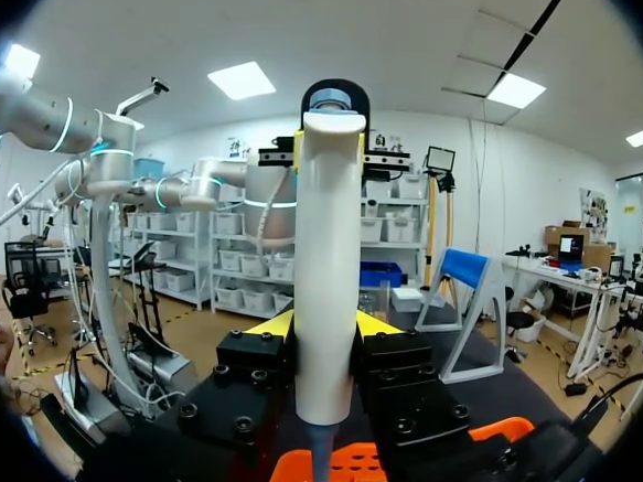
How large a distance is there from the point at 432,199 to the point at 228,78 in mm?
2409

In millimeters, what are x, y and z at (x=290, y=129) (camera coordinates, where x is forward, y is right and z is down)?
(2821, -416, -1470)

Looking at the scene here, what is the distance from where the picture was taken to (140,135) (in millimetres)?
2983

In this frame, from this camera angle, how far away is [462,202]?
97.07 inches

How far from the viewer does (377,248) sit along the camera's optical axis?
106.69 inches

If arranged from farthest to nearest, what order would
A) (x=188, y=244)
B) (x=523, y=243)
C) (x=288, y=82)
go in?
1. (x=188, y=244)
2. (x=523, y=243)
3. (x=288, y=82)

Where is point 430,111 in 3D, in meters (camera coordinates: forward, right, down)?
(2.445, 1.420, -1.659)

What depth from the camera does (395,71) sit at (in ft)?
5.761

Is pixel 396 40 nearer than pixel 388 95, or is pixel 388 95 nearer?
pixel 396 40

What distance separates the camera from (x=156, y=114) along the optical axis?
94.81 inches

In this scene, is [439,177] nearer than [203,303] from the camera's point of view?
Yes

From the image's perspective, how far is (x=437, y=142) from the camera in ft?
8.178

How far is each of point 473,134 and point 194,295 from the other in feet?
14.196

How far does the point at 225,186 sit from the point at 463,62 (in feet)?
9.328

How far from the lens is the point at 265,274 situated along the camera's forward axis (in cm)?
235.3

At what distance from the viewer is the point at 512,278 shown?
224.3 centimetres

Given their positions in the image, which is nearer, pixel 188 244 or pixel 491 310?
pixel 491 310

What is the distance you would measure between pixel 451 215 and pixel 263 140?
262.6 centimetres

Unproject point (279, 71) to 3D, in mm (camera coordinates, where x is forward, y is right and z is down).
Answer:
(1880, -438, -1714)

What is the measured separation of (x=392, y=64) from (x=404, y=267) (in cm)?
223.1

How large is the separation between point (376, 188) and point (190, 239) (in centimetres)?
272.0

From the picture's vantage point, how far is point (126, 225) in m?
2.943

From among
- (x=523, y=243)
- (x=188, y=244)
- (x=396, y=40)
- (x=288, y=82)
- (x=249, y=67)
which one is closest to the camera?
(x=396, y=40)
